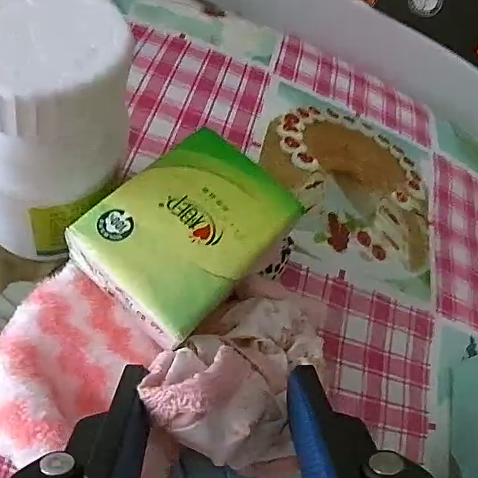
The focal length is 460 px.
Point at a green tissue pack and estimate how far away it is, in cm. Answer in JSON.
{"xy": [180, 234], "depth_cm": 13.2}
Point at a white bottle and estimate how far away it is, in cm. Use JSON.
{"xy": [42, 107], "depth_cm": 10.3}
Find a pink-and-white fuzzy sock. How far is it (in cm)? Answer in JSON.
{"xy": [61, 353], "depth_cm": 12.7}
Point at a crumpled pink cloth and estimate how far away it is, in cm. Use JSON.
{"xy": [233, 398], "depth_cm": 11.7}
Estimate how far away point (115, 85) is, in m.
0.114
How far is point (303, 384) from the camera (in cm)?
11.0
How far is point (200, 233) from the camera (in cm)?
13.4
